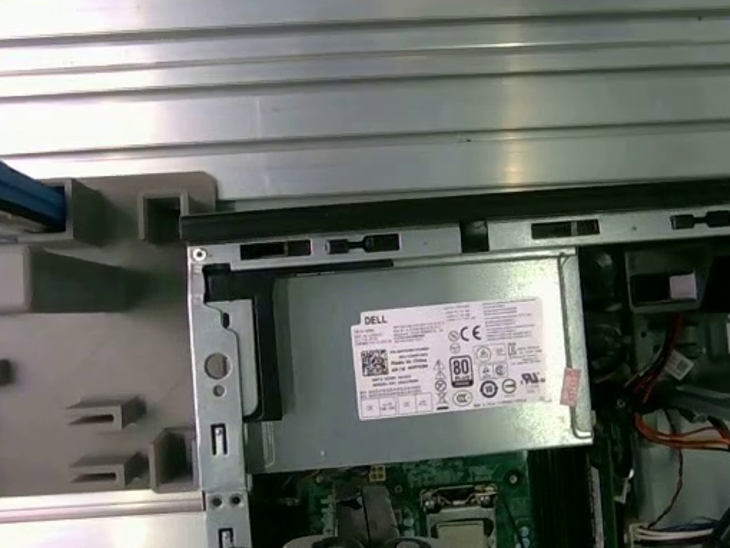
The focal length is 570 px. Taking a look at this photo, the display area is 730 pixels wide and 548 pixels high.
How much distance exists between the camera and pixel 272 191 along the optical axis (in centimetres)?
38.2

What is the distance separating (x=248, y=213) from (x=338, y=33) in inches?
9.08

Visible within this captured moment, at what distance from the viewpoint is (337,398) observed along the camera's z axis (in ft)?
0.72

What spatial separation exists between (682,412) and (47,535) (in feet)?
1.36

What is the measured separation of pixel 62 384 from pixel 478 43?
0.36 metres

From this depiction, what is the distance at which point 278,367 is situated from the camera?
20.8cm

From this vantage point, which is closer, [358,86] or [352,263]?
[352,263]

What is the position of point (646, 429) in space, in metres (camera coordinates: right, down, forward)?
(0.173, 0.096, 0.356)

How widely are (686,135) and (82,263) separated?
402 mm

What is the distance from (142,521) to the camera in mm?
361

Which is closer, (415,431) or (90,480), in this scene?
(415,431)

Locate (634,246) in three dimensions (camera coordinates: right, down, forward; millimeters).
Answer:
(107, -11, 232)

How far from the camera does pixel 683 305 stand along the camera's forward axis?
23.7 cm

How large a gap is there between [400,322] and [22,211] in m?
0.21

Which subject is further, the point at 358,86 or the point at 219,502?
the point at 358,86

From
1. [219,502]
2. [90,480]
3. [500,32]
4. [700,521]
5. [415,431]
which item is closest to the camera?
[219,502]

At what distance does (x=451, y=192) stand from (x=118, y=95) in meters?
0.24

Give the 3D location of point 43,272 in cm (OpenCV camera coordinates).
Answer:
(-14.0, -0.1, 23.7)

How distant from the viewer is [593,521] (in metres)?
0.35

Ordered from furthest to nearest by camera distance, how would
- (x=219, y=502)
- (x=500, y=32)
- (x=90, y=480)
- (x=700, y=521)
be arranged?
(x=500, y=32), (x=700, y=521), (x=90, y=480), (x=219, y=502)

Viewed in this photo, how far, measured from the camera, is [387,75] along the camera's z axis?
394mm

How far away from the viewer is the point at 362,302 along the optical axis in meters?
0.22

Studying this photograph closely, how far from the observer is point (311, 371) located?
220 mm
